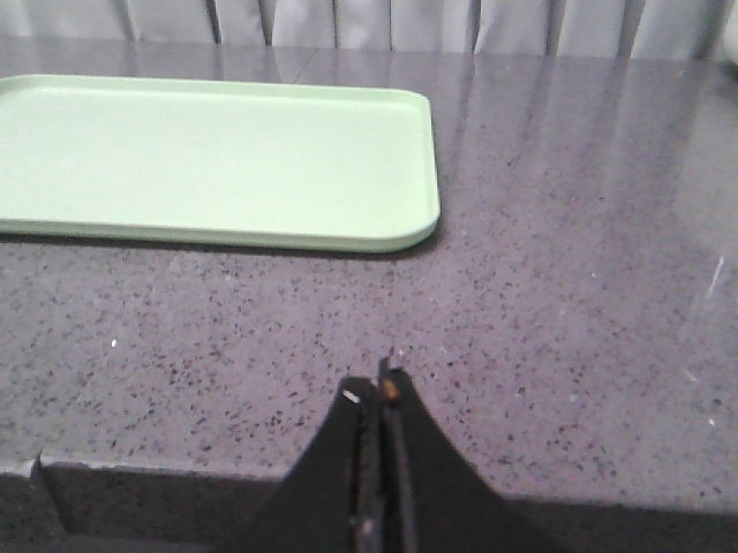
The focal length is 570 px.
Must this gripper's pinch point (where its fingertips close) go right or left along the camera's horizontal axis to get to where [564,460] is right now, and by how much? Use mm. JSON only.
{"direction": "right", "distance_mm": 61}

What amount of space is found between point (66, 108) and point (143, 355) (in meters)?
0.33

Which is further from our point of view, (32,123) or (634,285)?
(32,123)

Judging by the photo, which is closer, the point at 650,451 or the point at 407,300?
the point at 650,451

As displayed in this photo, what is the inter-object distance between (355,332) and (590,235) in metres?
0.15

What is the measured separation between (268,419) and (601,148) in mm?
345

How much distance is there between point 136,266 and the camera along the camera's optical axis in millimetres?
277

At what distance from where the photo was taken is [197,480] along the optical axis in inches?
7.05

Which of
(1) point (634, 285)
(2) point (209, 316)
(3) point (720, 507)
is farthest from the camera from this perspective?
(1) point (634, 285)

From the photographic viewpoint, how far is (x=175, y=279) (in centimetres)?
26.8

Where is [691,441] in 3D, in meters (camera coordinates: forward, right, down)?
(0.193, 0.110, 0.060)

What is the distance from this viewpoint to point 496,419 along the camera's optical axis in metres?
0.20

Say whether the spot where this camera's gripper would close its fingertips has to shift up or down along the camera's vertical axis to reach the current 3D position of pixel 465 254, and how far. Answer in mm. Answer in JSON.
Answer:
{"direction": "up", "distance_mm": 37}

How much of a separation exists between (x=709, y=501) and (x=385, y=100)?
1.327ft

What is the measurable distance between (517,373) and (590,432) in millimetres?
34

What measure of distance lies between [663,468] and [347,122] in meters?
0.35

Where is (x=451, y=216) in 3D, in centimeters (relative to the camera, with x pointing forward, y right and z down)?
(33.0, 5.0, -2.7)

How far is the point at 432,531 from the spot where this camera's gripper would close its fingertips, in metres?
0.05

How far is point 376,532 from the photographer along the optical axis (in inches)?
3.90

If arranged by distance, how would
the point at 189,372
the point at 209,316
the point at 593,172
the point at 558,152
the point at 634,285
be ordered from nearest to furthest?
the point at 189,372
the point at 209,316
the point at 634,285
the point at 593,172
the point at 558,152

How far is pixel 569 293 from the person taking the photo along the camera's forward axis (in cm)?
26.6

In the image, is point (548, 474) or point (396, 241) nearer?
point (548, 474)

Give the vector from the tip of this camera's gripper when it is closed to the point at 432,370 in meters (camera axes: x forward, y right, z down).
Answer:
(0.102, 0.023, 0.009)

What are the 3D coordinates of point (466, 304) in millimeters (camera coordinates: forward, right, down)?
(256, 46, 19)

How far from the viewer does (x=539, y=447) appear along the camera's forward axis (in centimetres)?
18.9

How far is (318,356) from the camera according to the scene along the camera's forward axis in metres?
0.23

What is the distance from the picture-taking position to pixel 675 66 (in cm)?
67.0
